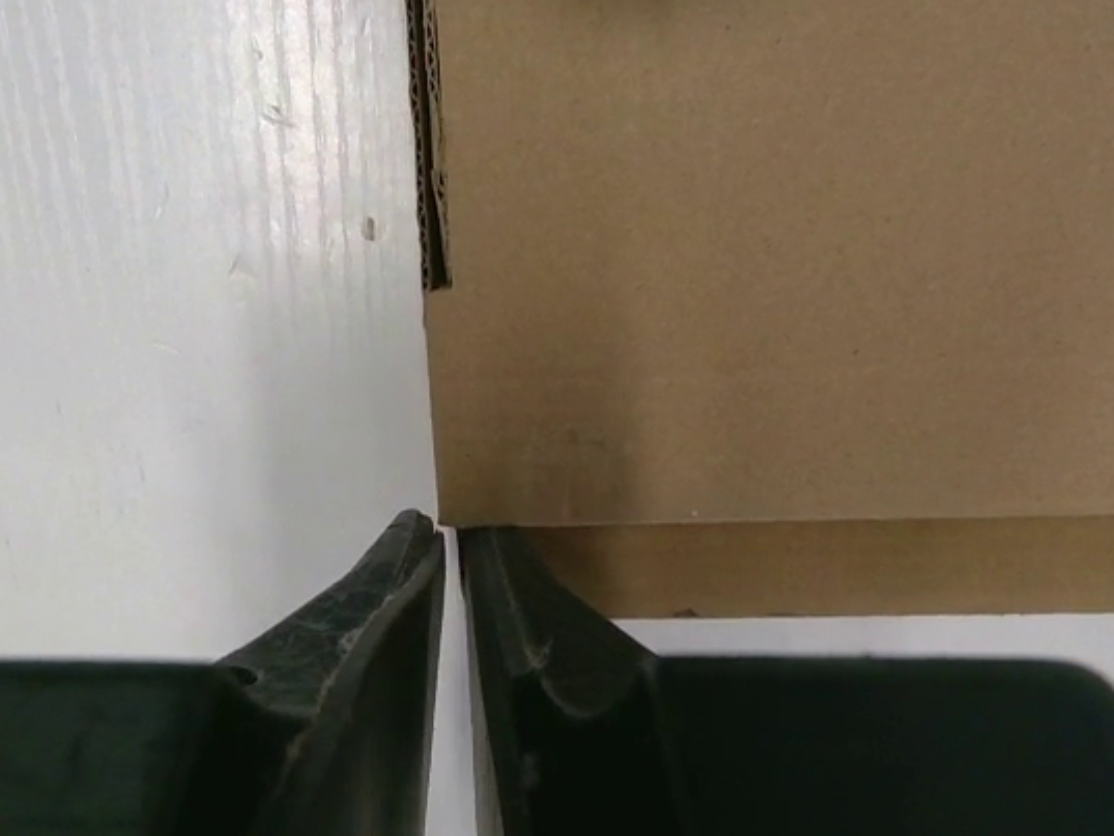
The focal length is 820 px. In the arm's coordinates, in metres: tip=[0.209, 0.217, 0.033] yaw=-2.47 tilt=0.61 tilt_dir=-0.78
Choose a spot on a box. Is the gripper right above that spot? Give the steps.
Box: at (778, 225)
Going straight down, the gripper lands at: (463, 491)
Offset right in the image ≈ 0.049 m
Offset up in the image ≈ 0.055 m
Image right, in the arm's axes = (cos(yaw), sin(yaw)) = (cos(-2.47), sin(-2.47)) = (-0.783, -0.622)
Image up, in the arm's axes = (-sin(yaw), cos(yaw)) = (0.622, -0.783)
Move = offset right × image right + offset up × image up = 0.049 × (-0.783, -0.622) + 0.055 × (0.622, -0.783) = (-0.004, -0.074) m
Goal = tip + move = (0.209, 0.217) + (-0.004, -0.074) = (0.205, 0.143) m
Length of the move = √((-0.004)² + (-0.074)²) = 0.074 m
Lined up (within 0.02 m)? 0.074 ≥ 0.02, so no
